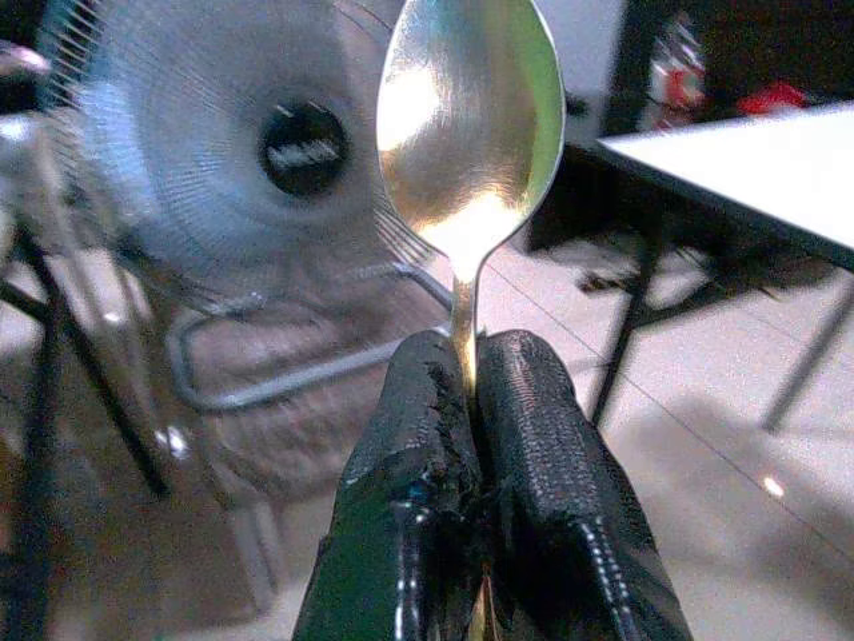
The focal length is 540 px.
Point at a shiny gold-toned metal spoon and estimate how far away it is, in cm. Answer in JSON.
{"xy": [466, 122], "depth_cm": 11.4}
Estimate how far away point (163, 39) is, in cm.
48.0
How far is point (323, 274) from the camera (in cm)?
69.3
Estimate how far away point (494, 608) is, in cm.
6.7
